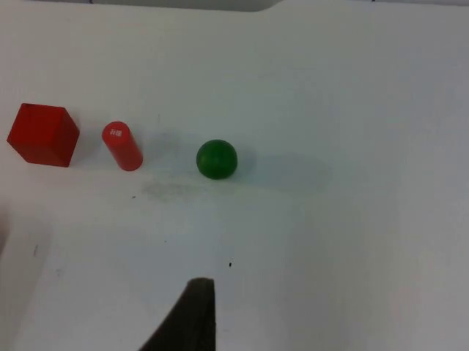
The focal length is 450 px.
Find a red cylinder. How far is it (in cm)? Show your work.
Position in the image: (118, 138)
Endpoints: (111, 152), (134, 140)
Size in pixels = √((134 - 111)² + (152 - 140)²) = 26 px
Real size ≈ 2.7 cm
Distance = focal length × real size / size in pixels = 450 × 2.7 / 26 = 46.7 cm
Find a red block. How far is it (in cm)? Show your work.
Position in the image: (45, 133)
Endpoints: (39, 163), (47, 106)
Size in pixels = √((47 - 39)² + (163 - 106)²) = 58 px
Real size ≈ 6.5 cm
Distance = focal length × real size / size in pixels = 450 × 6.5 / 58 = 50.4 cm
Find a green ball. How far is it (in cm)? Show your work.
Position in the image: (217, 157)
Endpoints: (196, 159), (237, 159)
Size in pixels = 237 - 196 = 41 px
Real size ≈ 4.3 cm
Distance = focal length × real size / size in pixels = 450 × 4.3 / 41 = 47.2 cm
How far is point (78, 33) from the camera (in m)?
0.597
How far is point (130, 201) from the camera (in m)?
0.488
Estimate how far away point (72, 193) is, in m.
0.495
